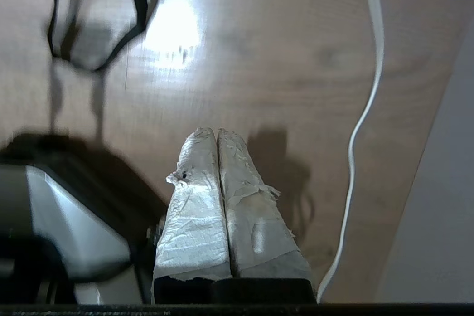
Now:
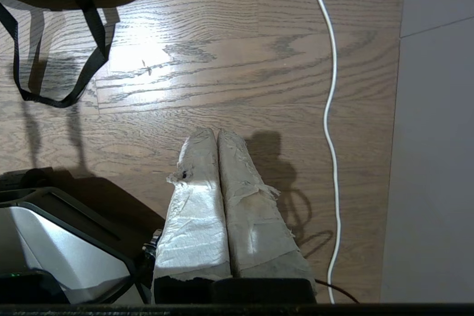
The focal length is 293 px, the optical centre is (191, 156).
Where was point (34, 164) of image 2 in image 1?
[51, 123]
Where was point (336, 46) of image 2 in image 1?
[381, 67]
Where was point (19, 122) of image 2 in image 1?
[44, 78]
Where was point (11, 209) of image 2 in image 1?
[26, 168]
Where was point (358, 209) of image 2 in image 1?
[361, 233]
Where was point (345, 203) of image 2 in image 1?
[349, 224]
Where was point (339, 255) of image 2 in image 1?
[331, 272]
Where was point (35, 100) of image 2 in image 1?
[64, 61]
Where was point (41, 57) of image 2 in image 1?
[77, 18]
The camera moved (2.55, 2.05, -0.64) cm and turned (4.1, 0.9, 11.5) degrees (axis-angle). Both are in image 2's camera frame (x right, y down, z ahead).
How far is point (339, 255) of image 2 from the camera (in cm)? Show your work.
Same point in image 1: (331, 272)
Lens distortion: small
With the camera's turn undone = (331, 272) rotated by (-4.1, -0.9, -11.5) degrees = (352, 265)
Shift in x = 352 - 339 = 13 px
Pixels from centre = 352 - 191 = 161 px
Depth = (focal length * move right - pixels from centre * move ahead) / shift = (293 * 2.55 - 161 * (-0.64)) / 13 = (747.15 - (-103.04)) / 13 = 850.19 / 13 = 65.4 cm
